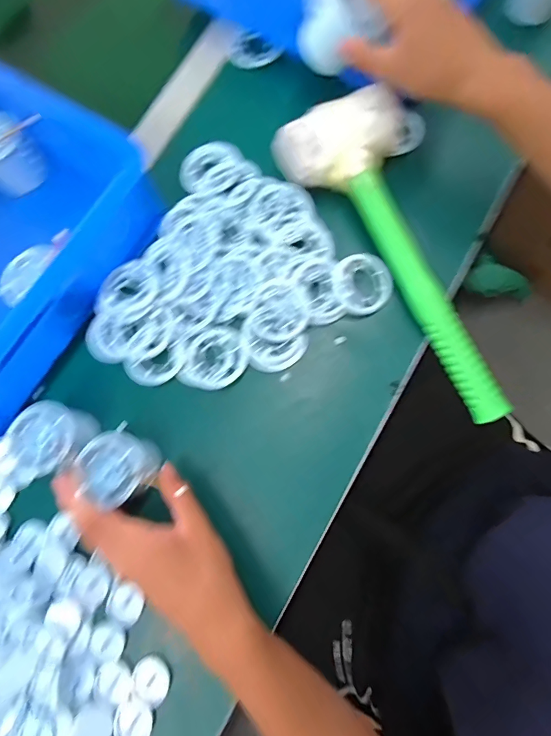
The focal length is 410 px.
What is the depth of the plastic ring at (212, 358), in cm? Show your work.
Opposite edges: (184, 363), (248, 363)
Real span ≈ 6.2 cm
Apparent span = 248 − 184 = 64 px
Distance from the camera = focal length × real span / apparent span = 410 × 6.2 / 64 = 39.7 cm
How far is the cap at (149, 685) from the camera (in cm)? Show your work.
Opposite edges: (152, 654), (152, 709)
Real span ≈ 4.6 cm
Apparent span = 709 − 654 = 55 px
Distance from the camera = focal length × real span / apparent span = 410 × 4.6 / 55 = 34.3 cm
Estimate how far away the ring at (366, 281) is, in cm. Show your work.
Opposite edges: (362, 253), (362, 316)
Real span ≈ 6.2 cm
Apparent span = 316 − 253 = 63 px
Distance from the camera = focal length × real span / apparent span = 410 × 6.2 / 63 = 40.3 cm
